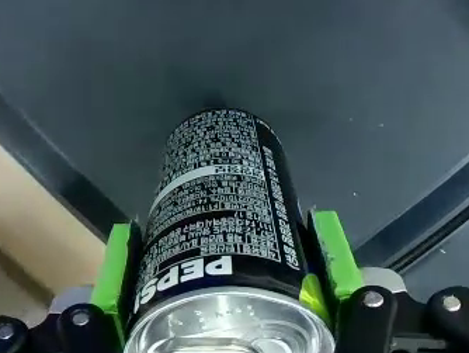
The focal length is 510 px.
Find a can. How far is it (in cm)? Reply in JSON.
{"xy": [226, 324], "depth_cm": 10.2}
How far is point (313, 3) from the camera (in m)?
0.215
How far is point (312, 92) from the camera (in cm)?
22.9
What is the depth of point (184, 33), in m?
0.219
